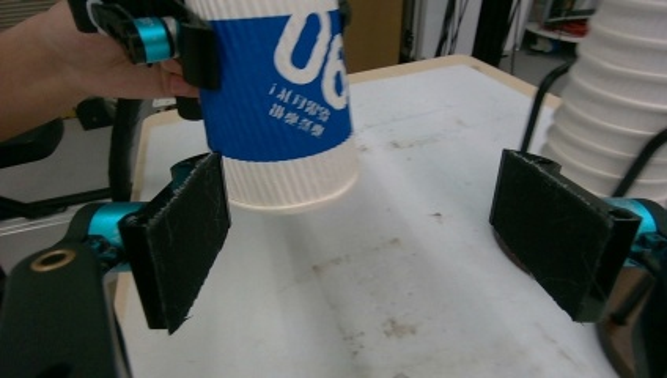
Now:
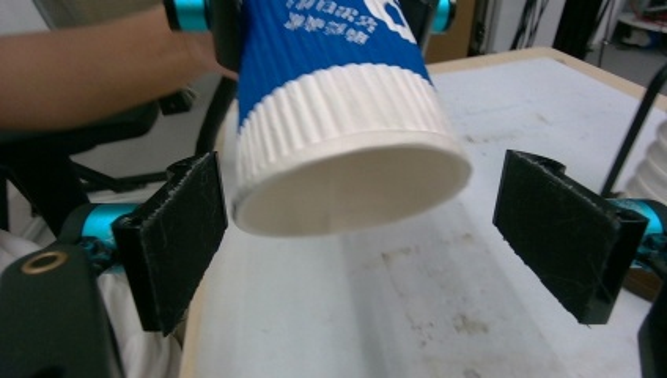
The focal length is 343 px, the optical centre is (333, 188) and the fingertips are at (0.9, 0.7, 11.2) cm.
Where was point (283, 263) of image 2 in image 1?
[211, 287]
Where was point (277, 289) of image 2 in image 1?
[204, 314]
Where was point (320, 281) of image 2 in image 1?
[249, 301]
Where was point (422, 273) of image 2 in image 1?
[352, 282]
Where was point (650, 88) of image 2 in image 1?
[541, 88]
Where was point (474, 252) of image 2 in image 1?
[401, 256]
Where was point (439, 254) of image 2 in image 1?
[369, 261]
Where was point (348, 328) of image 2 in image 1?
[279, 347]
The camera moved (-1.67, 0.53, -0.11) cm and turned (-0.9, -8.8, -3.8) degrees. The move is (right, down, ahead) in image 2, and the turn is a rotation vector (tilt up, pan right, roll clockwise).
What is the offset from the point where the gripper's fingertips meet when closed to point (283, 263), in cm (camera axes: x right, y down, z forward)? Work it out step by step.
Match in image 1: (211, 287)
Lens distortion: small
Without the rotation = (211, 287) rotated by (0.9, 8.8, 3.8) degrees = (262, 271)
Disparity in x = 262 - 283 = -21 px
Pixels from centre = 262 - 333 = -71 px
Depth = (focal length × move right - pixels from centre × move ahead) / disparity = (343 × (-1.67) - (-71) × (-0.11)) / (-21) = (-572.81 - 7.81) / (-21) = -580.62 / (-21) = 27.6 cm
Right of the camera = (x - centre x) × depth / focal length = (283 - 333) × 27.6 / 343 = -4.0 cm
Down from the camera = (y - centre y) × depth / focal length = (263 - 188) × 27.6 / 343 = 6.0 cm
Offset = (right, down, depth) - fingertips = (-4.0, 6.0, 27.6) - (0.9, 0.7, 11.2) = (-4.9, 5.3, 16.4) cm
Between the fingers? no
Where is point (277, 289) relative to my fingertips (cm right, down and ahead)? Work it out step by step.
Match in image 1: (204, 314)
Lens distortion: small
Without the rotation = (204, 314) rotated by (0.9, 8.8, 3.8) degrees = (254, 296)
Disparity in x = 254 - 277 = -23 px
Pixels from centre = 254 - 333 = -79 px
Depth = (focal length × move right - pixels from centre × move ahead) / disparity = (343 × (-1.67) - (-79) × (-0.11)) / (-23) = (-572.81 - 8.69) / (-23) = -581.5 / (-23) = 25.3 cm
Right of the camera = (x - centre x) × depth / focal length = (277 - 333) × 25.3 / 343 = -4.1 cm
Down from the camera = (y - centre y) × depth / focal length = (289 - 188) × 25.3 / 343 = 7.4 cm
Offset = (right, down, depth) - fingertips = (-4.1, 7.4, 25.3) - (0.9, 0.7, 11.2) = (-5.0, 6.7, 14.1) cm
Between the fingers? no
